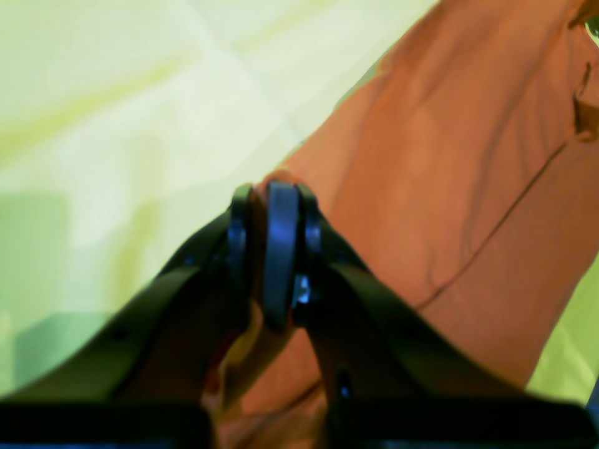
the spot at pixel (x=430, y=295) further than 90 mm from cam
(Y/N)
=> Y.
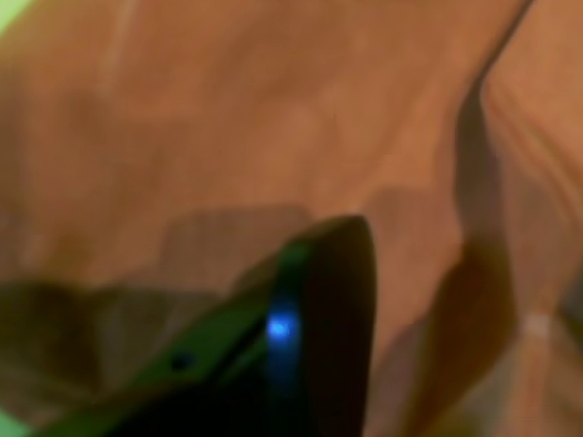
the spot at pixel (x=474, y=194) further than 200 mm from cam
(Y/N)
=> N.
